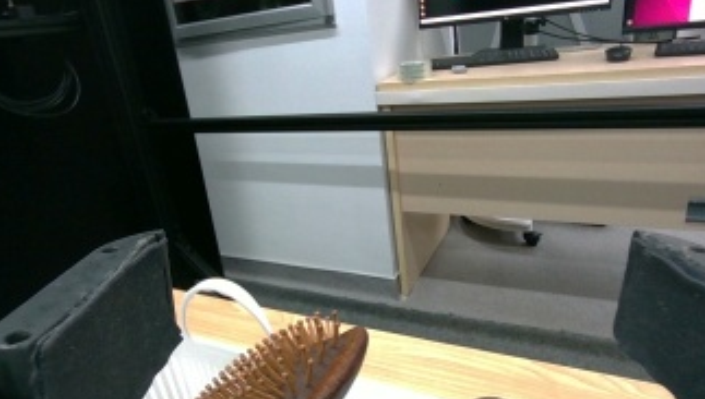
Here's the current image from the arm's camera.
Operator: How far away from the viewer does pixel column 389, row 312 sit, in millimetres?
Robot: 1584 mm.
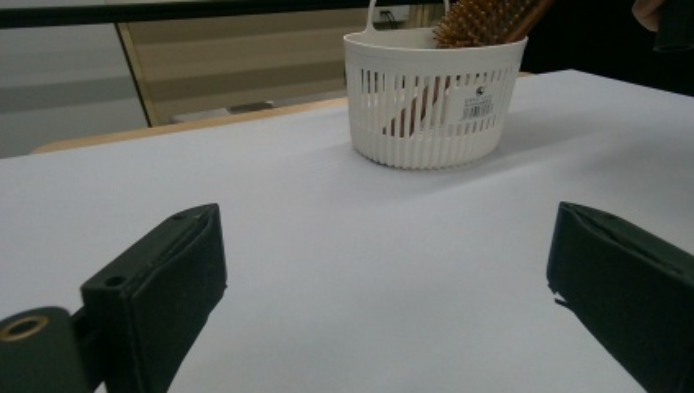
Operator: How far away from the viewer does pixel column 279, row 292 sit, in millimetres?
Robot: 197 mm.
